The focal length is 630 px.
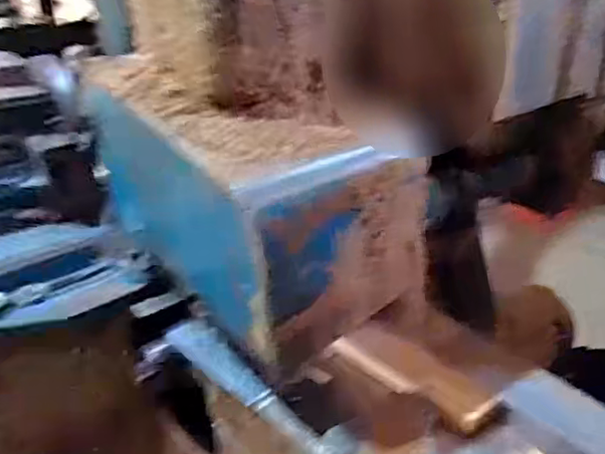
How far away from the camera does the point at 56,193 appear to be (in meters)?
0.876

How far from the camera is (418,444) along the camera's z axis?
47.2cm

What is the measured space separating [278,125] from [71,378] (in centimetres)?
43.1

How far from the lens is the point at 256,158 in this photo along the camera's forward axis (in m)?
0.487

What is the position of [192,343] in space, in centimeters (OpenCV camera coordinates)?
(-10.2, 11.5, 64.1)

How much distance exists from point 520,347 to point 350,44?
66.6 cm

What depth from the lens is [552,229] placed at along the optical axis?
2217mm

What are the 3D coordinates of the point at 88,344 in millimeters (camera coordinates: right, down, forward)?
(-235, 137, 774)

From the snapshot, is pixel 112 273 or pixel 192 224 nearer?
pixel 192 224

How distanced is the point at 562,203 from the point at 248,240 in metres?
0.558

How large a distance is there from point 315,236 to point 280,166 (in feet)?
0.190

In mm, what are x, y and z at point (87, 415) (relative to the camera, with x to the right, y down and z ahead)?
(-246, 226, 794)

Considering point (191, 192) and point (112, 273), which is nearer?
point (191, 192)

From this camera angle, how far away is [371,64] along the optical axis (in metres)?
0.583

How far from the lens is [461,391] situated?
0.530 meters

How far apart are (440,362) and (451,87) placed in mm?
263

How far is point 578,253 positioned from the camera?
218.1cm

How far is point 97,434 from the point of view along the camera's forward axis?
2.644 feet

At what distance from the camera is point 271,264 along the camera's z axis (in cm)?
47.1

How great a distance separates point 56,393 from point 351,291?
15.97 inches
